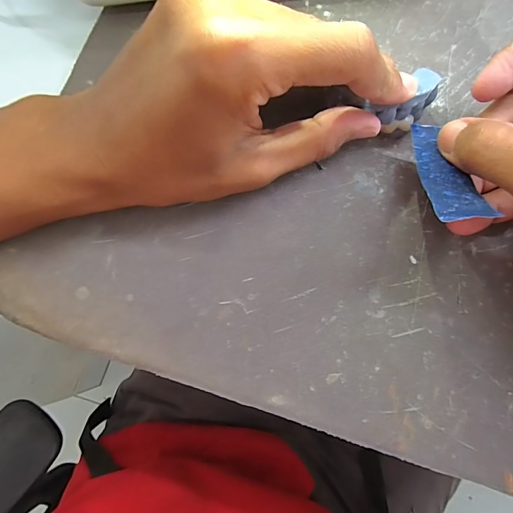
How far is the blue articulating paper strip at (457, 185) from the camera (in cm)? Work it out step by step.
Opposite edges: (413, 124), (480, 218)
Real span ≈ 4.6 cm
Span in the image = sqrt((480 - 413)^2 + (218 - 124)^2) = 115 px
Focal length ≈ 350 px
Depth = focal length * real span / span in the image = 350 * 4.6 / 115 = 14.0 cm
